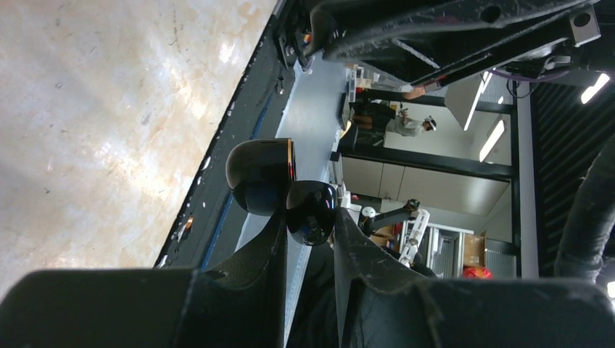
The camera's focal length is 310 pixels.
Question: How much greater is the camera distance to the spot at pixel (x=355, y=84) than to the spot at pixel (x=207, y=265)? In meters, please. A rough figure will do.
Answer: 0.67 m.

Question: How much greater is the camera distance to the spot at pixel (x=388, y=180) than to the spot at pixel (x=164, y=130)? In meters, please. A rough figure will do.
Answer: 4.21 m.

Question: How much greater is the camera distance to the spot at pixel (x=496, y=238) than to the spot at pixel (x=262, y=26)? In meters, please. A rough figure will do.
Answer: 3.64 m.

